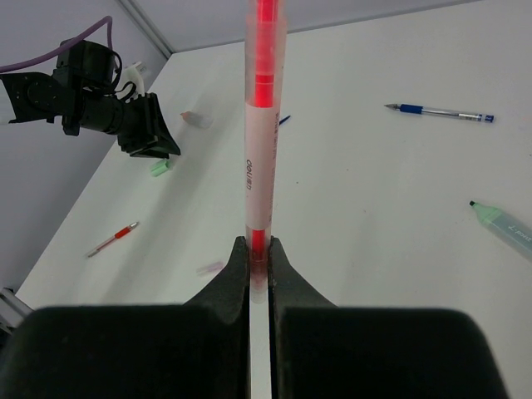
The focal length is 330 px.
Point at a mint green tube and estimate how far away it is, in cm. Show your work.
Location: (504, 226)
Edges: (497, 235), (512, 217)
Span in pixels = sqrt((512 - 497)^2 + (235 - 217)^2) = 23 px
True span ≈ 2.3 cm
Distance = focal length * true span / span in pixels = 330 * 2.3 / 23 = 33.0 cm
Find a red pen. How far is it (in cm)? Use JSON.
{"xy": [131, 226], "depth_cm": 60.0}
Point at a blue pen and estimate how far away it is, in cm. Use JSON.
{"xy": [407, 108], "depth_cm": 45.0}
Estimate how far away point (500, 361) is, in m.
0.282
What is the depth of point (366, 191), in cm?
42.3
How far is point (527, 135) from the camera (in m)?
0.367
